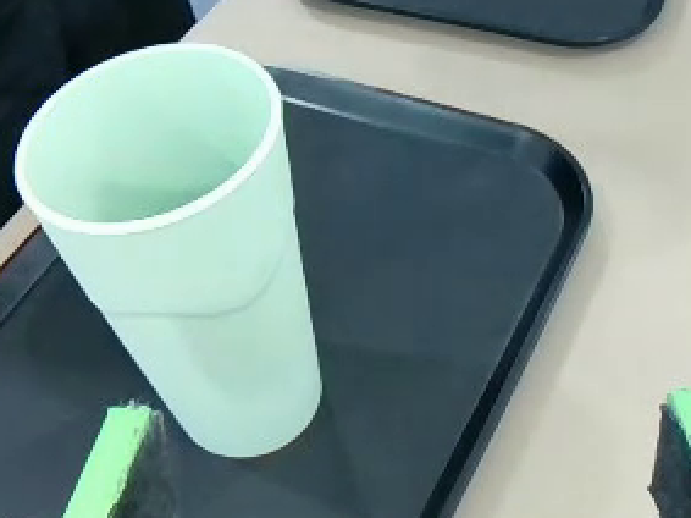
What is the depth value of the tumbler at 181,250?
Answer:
25.7 cm
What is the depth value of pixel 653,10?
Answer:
52.2 cm
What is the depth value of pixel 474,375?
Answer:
38.7 cm
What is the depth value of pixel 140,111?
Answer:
30.6 cm
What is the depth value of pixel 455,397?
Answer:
38.2 cm
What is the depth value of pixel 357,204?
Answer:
46.1 cm
